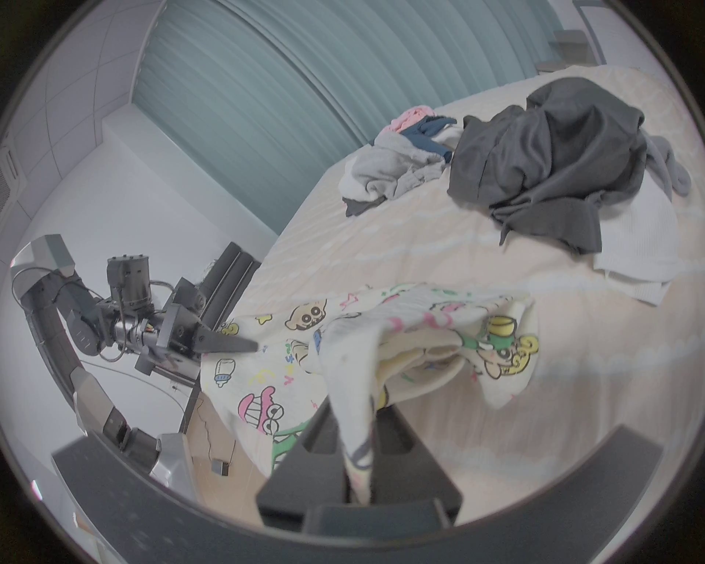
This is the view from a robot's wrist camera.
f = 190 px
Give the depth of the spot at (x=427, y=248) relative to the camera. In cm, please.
25.4 cm

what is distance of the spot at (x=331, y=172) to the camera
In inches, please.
44.3 in

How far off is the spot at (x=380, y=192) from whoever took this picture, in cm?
40.5 cm

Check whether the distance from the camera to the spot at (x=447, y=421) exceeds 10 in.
no

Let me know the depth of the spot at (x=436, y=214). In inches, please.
11.1 in

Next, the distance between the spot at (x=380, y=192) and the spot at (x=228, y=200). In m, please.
2.277 m

